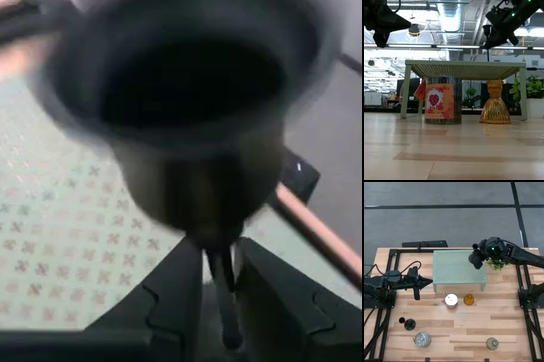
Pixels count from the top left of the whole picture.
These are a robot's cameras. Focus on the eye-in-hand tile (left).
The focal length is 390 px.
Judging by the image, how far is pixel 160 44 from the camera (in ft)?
0.30

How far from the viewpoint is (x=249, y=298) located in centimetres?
8.7

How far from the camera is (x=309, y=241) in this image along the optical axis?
247mm

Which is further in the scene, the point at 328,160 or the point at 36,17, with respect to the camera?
the point at 328,160

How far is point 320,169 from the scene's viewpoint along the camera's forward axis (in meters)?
1.55

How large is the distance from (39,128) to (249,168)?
22.4 cm

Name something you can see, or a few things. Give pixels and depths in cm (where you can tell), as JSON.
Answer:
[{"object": "blurred cup", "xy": [187, 75], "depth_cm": 9.3}, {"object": "thin stem", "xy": [221, 298]}]

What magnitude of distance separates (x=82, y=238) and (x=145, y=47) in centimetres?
14.7

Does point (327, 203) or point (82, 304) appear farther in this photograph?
point (327, 203)

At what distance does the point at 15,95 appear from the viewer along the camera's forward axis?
28.4cm

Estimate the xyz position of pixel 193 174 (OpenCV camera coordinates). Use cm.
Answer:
(0.2, -0.1, 6.8)

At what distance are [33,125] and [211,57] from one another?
205 millimetres

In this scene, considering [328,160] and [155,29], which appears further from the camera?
[328,160]

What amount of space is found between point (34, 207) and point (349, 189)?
1459 millimetres

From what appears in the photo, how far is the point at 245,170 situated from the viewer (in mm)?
70

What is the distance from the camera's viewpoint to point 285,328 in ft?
0.22

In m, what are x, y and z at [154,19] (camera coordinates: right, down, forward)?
(-0.006, -0.036, 0.088)

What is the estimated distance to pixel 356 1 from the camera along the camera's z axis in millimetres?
2294
